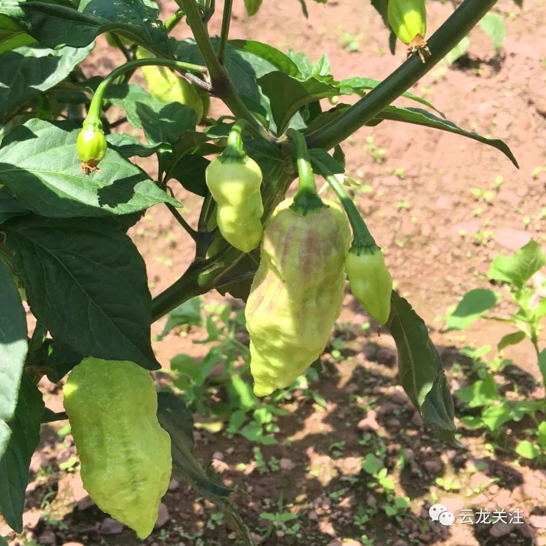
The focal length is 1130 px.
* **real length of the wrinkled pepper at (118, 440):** 2.8 inches
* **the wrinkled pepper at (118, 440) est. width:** 1.3 inches
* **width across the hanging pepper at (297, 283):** 1.1 inches
